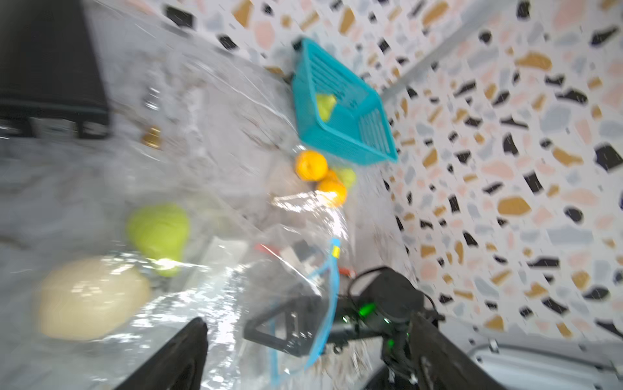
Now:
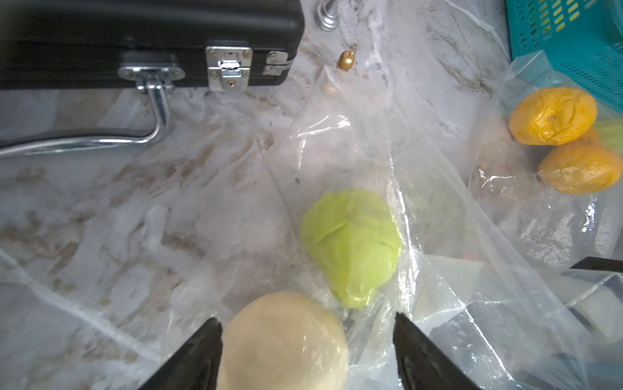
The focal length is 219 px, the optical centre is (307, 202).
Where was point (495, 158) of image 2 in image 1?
[285, 188]
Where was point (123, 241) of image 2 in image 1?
out of view
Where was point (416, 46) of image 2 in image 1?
[226, 123]
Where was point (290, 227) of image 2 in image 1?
[108, 228]
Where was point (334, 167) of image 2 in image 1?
[151, 191]
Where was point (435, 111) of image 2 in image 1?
[239, 160]
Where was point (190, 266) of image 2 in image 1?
[7, 254]
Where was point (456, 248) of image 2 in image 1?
[252, 241]
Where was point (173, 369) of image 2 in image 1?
on the gripper
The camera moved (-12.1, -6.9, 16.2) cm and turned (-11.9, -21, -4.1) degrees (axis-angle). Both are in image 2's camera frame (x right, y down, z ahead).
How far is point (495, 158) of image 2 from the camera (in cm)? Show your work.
Same point in image 1: (285, 188)
Lens distortion: small
With the camera's turn undone = (285, 188) rotated by (11.9, 21, 4.1) degrees = (371, 141)
Parallax in x = 371 - 495 = -124 px
Pixels from centre = 371 - 307 = 64 px
Depth = (focal length × move right - pixels from centre × move ahead) / parallax = (219 × (-12.1) - 64 × 16.2) / (-124) = (-2649.9 - 1036.8) / (-124) = -3686.7 / (-124) = 29.7 cm
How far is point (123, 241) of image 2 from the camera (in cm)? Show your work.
Same point in image 1: out of view, so can't triangulate
Depth ≈ 14.4 cm
